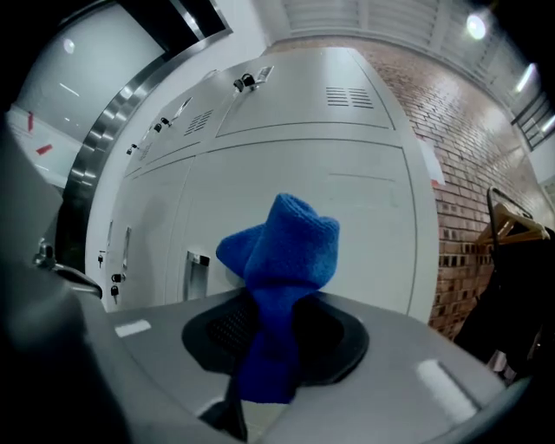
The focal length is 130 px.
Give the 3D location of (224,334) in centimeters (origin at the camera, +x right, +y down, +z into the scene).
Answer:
(-2.9, 6.2, 5.5)

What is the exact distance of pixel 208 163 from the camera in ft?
0.560

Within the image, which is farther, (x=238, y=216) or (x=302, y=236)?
(x=238, y=216)

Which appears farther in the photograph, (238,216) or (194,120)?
(194,120)

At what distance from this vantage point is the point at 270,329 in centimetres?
7.7

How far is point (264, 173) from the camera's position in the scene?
5.49 inches

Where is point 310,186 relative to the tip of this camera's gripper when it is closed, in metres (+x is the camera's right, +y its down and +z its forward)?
(0.038, -0.087, 0.016)

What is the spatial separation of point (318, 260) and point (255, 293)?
4.7 cm

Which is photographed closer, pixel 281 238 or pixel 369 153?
pixel 281 238

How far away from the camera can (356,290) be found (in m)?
0.092

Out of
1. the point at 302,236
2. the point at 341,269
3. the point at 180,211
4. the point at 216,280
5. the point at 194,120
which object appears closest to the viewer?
the point at 302,236

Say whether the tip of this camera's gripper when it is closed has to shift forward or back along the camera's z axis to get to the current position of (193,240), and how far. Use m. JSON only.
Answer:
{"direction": "forward", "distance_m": 0.041}

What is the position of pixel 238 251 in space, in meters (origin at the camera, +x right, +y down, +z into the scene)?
(-0.033, 0.025, 0.105)

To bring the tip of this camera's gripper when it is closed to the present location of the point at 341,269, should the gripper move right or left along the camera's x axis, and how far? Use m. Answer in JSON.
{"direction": "right", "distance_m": 0.059}

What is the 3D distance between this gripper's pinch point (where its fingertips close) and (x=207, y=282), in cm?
7.8

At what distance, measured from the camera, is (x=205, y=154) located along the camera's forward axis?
7.01 inches

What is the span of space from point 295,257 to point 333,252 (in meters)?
0.025

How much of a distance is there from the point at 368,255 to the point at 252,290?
0.315 ft

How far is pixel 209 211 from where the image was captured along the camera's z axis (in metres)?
0.149

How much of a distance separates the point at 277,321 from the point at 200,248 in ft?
0.389

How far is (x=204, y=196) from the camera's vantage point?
0.158 metres

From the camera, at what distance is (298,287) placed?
0.251 ft

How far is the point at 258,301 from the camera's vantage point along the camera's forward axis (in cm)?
7.9

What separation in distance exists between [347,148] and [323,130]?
0.125 ft

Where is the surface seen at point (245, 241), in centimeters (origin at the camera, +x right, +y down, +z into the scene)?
(-2.6, 1.6, 10.3)

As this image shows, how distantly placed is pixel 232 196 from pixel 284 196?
3.47 inches

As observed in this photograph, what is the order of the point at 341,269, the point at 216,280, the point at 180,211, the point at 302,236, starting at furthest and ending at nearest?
1. the point at 180,211
2. the point at 216,280
3. the point at 341,269
4. the point at 302,236
